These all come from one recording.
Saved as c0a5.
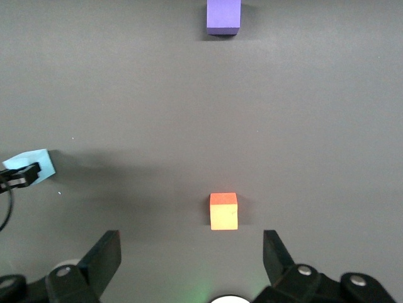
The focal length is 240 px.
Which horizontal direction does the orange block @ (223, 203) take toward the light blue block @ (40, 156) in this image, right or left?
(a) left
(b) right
a
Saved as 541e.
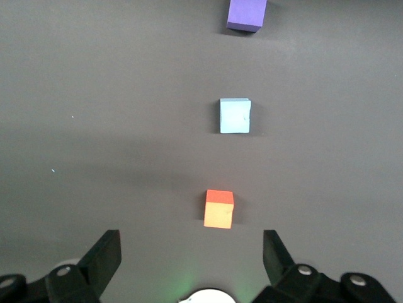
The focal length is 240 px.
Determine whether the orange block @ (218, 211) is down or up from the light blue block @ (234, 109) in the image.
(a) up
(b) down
b
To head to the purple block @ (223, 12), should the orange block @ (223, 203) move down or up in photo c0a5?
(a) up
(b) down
a
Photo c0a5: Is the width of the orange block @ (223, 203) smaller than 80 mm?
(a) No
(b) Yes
b
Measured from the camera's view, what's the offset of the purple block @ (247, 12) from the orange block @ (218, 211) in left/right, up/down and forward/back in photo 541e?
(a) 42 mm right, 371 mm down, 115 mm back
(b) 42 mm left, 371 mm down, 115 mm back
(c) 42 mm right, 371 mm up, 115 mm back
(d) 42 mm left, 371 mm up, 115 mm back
c
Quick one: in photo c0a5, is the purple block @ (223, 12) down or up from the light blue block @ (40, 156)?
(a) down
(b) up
b
